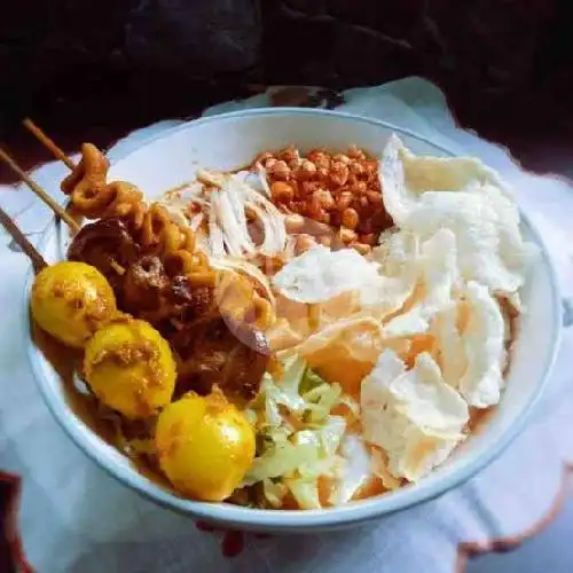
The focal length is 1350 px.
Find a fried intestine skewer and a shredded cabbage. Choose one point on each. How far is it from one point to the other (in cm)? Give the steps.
Fried intestine skewer: pixel (159, 246), depth ≈ 41.0 cm
Shredded cabbage: pixel (296, 434), depth ≈ 39.6 cm
Difference in the image plane ≈ 6.9 cm
Depth difference = 41.0 - 39.6 = 1.4 cm
Total distance = √(difference in the image plane² + depth difference²) = √(6.9² + 1.4²) = 7.0 cm
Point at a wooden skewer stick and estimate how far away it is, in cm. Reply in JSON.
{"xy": [48, 143], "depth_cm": 43.3}
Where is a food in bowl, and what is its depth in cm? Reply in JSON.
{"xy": [300, 319], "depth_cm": 43.2}
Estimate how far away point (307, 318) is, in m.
0.432
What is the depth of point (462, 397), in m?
0.403
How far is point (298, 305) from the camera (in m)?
0.433
